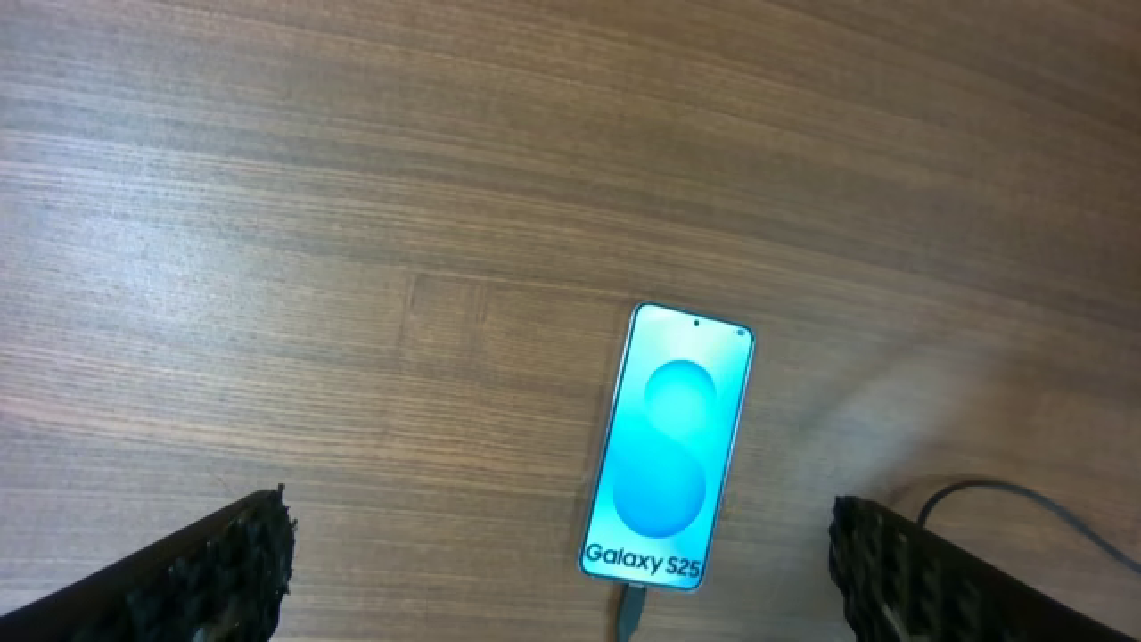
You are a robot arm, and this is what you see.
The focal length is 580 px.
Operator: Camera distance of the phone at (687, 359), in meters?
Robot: 0.310m
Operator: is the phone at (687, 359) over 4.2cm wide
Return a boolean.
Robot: true
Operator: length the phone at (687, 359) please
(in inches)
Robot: 5.8in
